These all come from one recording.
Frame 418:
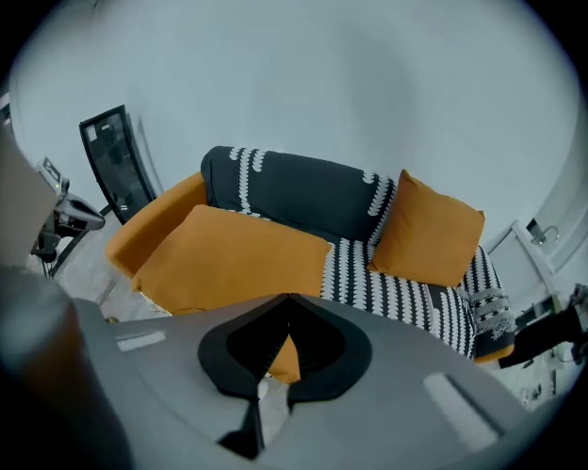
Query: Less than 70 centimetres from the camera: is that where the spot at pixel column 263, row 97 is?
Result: yes
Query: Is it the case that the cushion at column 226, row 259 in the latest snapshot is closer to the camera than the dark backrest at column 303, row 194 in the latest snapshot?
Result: yes
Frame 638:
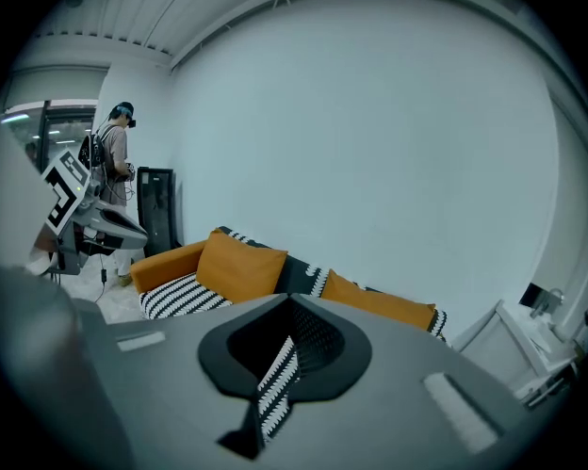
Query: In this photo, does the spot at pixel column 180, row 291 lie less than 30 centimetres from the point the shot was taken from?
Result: no
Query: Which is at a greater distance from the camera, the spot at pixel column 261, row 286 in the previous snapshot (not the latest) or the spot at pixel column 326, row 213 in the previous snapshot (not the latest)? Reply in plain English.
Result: I'd go with the spot at pixel column 326, row 213 in the previous snapshot (not the latest).
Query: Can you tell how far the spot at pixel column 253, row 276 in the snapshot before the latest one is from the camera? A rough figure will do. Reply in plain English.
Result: Somewhere near 30 centimetres.
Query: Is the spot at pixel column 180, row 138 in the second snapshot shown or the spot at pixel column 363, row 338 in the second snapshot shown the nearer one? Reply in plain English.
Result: Closer: the spot at pixel column 363, row 338 in the second snapshot shown
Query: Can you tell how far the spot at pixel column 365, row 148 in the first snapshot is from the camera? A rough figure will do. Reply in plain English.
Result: The spot at pixel column 365, row 148 in the first snapshot sits about 47 centimetres away.
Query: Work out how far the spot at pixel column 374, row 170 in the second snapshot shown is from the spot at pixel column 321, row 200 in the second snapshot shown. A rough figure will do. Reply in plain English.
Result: I'd say 26 centimetres.
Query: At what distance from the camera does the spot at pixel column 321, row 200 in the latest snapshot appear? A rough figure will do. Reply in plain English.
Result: The spot at pixel column 321, row 200 in the latest snapshot sits about 64 centimetres away.
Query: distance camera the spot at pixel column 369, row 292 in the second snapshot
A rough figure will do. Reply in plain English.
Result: It's roughly 49 centimetres from the lens.
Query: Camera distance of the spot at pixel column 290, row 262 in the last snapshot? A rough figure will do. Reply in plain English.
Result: 73 centimetres, roughly.
